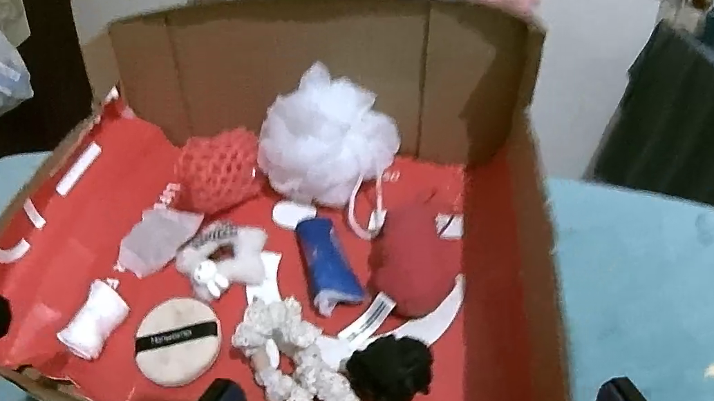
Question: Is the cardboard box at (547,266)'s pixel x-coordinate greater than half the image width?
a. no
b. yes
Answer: b. yes

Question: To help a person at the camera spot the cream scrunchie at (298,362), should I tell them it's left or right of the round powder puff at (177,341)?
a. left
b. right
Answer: b. right

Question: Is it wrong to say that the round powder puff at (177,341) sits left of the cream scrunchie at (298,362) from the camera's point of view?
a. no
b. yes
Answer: a. no

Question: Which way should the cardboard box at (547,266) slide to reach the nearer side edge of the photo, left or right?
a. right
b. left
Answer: a. right

